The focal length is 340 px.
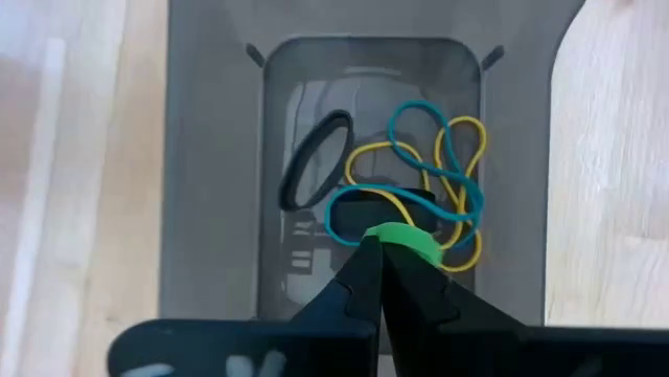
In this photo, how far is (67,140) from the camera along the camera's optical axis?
0.20 m

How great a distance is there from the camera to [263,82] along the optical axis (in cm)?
18.9

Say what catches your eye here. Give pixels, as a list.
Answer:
- green rubber band (406,239)

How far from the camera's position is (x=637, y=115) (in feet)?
0.58

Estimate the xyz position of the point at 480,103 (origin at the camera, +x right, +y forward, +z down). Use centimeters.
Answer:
(7.7, 18.1, -4.8)

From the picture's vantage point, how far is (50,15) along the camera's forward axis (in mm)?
198

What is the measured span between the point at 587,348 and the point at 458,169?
0.15 metres

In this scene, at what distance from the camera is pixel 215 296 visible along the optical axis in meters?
0.19

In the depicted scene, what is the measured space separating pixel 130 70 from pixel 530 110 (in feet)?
0.74

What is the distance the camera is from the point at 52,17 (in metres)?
0.20

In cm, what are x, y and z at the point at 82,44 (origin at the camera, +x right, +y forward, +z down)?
(-15.0, 19.7, -8.7)

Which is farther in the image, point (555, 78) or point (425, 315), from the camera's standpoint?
point (555, 78)

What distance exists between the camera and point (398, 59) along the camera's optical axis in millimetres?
183

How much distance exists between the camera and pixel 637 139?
178 mm

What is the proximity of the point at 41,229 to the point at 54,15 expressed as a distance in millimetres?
127

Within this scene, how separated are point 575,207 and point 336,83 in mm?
145

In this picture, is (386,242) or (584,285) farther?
(584,285)

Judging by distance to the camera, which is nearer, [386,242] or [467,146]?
[386,242]
